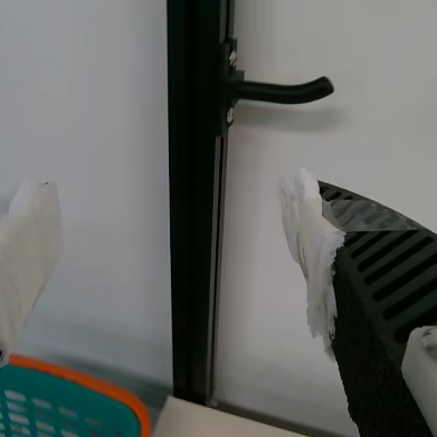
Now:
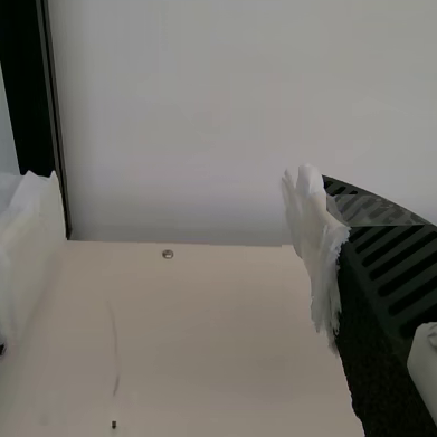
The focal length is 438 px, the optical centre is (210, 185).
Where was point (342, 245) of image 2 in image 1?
on the gripper
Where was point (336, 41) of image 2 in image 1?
out of view
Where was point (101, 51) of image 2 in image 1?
[274, 226]
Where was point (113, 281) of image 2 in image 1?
out of view
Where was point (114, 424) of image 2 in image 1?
out of view
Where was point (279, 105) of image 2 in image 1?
out of view
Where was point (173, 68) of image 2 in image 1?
hidden
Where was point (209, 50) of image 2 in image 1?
hidden
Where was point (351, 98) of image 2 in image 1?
out of view
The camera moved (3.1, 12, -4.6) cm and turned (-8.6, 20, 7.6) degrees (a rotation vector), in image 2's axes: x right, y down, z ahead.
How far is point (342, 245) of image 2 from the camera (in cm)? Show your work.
In image 1: it moves with the camera, so can't triangulate
Depth by eye ≈ 9.6 cm
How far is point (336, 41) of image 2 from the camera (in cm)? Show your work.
In image 1: out of view, so can't triangulate
Depth by eye ≈ 47.2 cm
